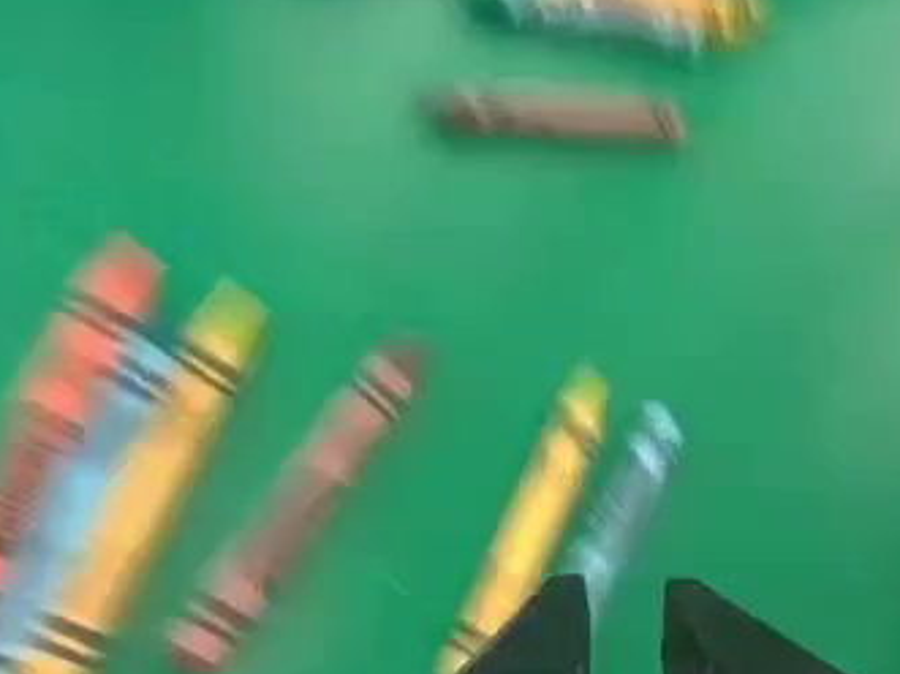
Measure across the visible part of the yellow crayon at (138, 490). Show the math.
Actual span ≈ 1.2 cm
Edges: (117, 480), (175, 509)
Apparent span = sqrt((175 - 117)^2 + (509 - 480)^2) = 65 px
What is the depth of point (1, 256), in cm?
17.8
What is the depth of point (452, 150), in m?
0.242
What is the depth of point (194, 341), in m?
0.184
